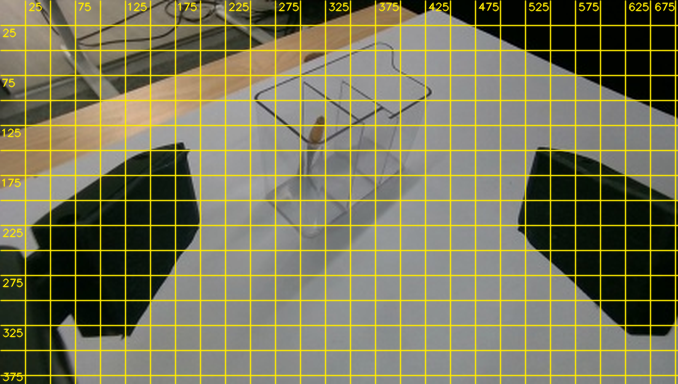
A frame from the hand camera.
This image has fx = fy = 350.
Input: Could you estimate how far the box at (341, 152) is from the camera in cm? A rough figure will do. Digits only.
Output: 22
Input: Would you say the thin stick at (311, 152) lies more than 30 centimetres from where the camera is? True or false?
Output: False.
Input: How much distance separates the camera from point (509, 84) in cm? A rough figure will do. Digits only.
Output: 45
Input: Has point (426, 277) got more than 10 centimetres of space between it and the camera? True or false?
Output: True.
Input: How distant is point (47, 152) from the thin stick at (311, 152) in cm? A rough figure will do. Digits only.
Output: 30
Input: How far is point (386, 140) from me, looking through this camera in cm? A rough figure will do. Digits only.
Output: 26
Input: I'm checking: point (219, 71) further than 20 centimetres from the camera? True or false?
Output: True.
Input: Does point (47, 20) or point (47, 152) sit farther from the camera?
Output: point (47, 20)
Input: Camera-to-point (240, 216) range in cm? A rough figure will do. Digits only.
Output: 28
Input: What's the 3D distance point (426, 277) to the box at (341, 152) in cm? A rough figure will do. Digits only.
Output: 12
